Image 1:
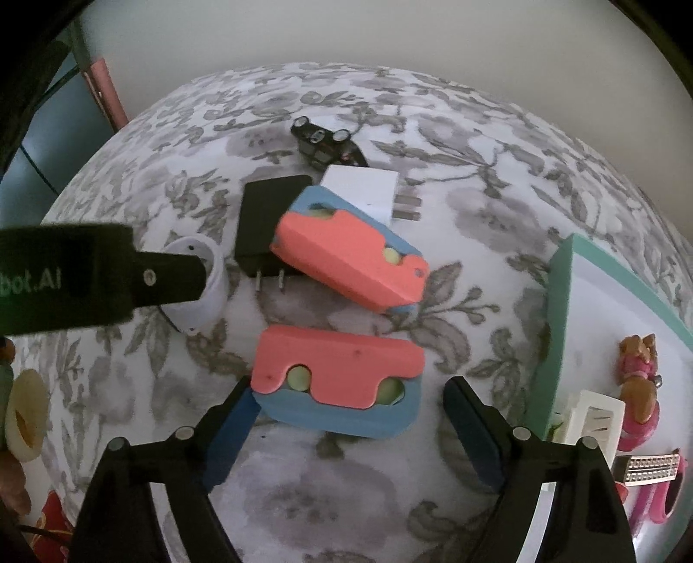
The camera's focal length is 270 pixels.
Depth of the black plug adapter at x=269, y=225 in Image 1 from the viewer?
12.5 cm
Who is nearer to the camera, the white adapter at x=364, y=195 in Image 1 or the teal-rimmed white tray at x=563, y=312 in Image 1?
The teal-rimmed white tray
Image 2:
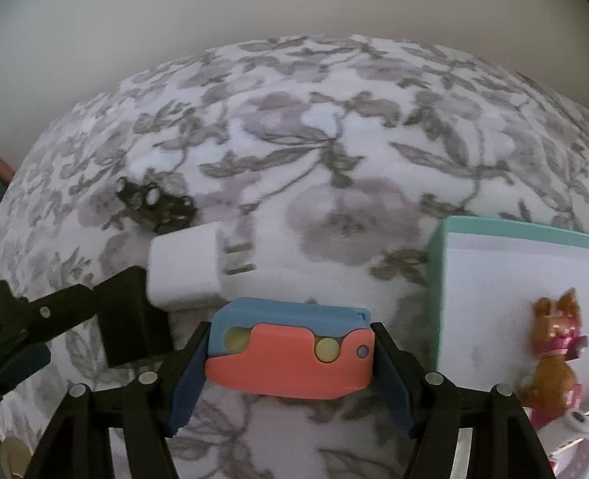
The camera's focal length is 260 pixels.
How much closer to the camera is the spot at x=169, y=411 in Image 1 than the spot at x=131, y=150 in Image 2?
10.8 cm
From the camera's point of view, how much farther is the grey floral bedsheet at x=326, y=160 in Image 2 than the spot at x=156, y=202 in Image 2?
2.9 cm
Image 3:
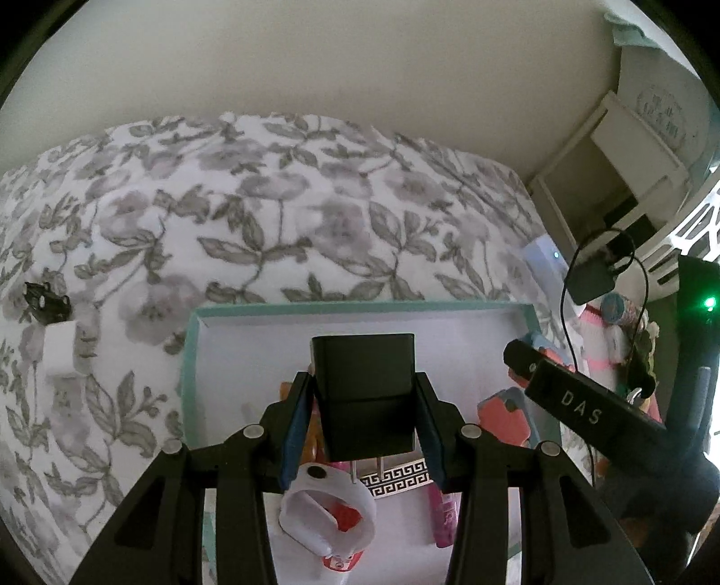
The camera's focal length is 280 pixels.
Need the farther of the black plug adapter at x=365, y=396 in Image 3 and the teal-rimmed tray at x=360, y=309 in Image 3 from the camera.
The teal-rimmed tray
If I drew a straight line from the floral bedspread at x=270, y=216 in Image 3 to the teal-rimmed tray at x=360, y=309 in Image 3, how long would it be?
11.3 cm
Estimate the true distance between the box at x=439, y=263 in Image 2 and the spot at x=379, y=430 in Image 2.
8.5 cm
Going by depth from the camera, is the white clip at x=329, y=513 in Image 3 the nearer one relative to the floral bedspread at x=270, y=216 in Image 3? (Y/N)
Y
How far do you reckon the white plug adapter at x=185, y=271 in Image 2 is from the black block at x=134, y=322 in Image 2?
4.0 cm
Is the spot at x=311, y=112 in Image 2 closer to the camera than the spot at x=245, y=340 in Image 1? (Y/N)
N
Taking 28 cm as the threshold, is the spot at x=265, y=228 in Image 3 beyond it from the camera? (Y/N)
N
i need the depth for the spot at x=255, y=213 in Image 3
21.3 cm
